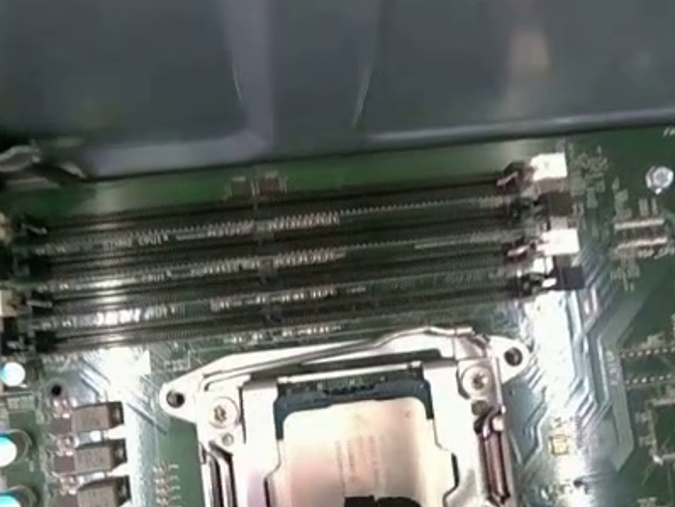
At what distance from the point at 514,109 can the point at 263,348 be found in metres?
0.094

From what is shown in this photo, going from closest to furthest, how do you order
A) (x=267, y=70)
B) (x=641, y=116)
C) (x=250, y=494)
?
(x=267, y=70) < (x=250, y=494) < (x=641, y=116)

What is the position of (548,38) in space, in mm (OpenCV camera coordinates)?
(43, -44, 139)

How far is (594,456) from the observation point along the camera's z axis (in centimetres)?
18.7

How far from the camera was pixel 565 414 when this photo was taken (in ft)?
0.618

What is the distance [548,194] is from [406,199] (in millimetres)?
39

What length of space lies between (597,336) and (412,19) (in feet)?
0.371

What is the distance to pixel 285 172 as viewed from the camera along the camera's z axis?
19.2 centimetres

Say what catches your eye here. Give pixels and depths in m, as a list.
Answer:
- cpu cover (485, 434): 0.180 m

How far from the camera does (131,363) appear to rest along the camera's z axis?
18.3 cm

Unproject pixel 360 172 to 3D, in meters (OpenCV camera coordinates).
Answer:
(0.007, -0.023, 0.193)

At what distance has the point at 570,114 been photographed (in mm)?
190

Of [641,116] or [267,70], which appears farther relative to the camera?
[641,116]

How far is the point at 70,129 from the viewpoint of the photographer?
6.49 inches

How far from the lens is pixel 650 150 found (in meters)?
0.201

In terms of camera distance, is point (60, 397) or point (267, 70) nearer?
point (267, 70)

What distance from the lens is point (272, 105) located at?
159mm

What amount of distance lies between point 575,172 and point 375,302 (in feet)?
0.235
